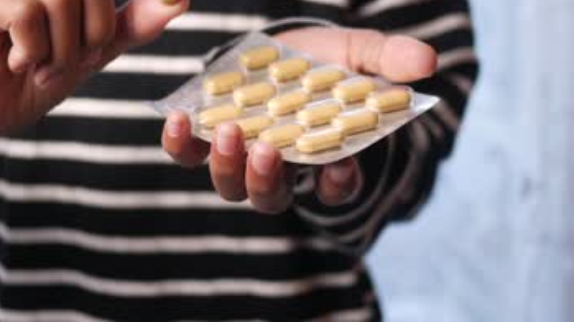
[request] Can you tell how far the yellow capsule at (282, 135) is from the camera?
1. 70 inches
2. 126 inches
3. 22 inches
4. 39 inches
[reply] 3.
